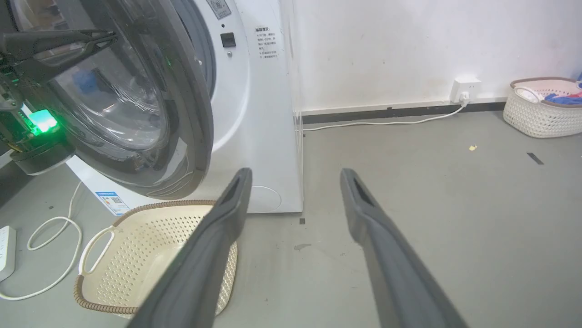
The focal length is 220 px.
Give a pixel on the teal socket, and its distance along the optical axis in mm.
Teal socket not visible
Point to the white wall socket, then give the depth in mm.
(464, 86), 897 millimetres
In three-dimensional space, how far apart are the spot at (466, 69) and the spot at (489, 109), in mm? Roughly is fine.
241 millimetres
